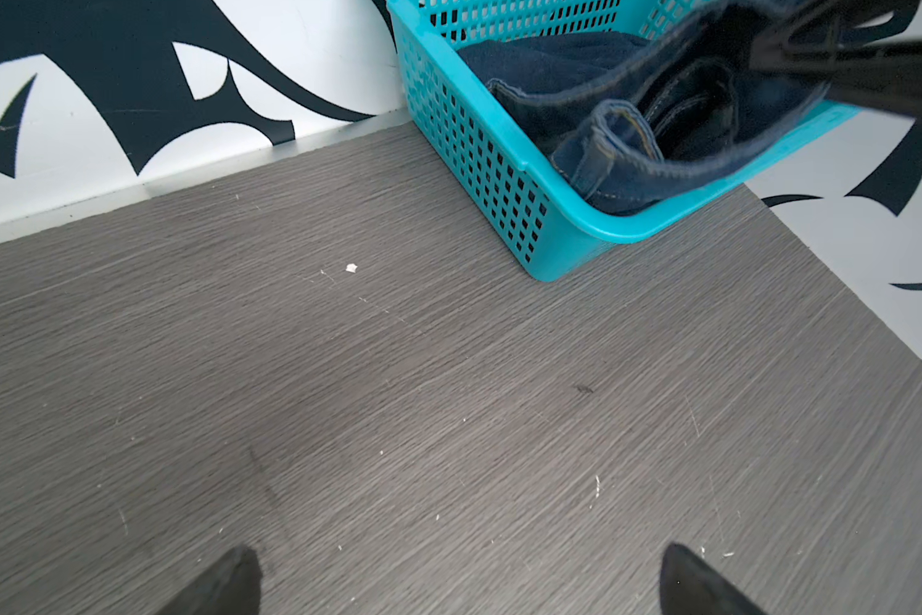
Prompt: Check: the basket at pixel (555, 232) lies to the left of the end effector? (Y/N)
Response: N

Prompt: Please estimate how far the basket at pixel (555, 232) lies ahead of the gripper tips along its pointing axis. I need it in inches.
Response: 7.6

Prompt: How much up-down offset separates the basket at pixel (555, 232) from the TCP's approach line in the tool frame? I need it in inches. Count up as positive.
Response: 1.1

